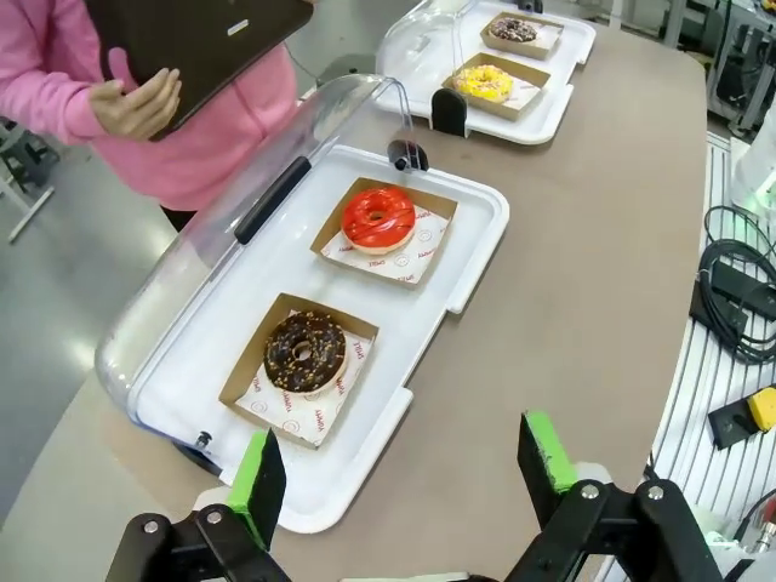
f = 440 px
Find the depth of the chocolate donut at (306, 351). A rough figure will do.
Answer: around 46 cm
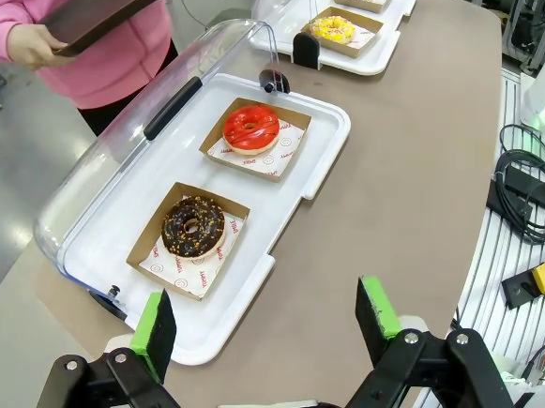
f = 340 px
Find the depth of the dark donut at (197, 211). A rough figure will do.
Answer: around 47 cm
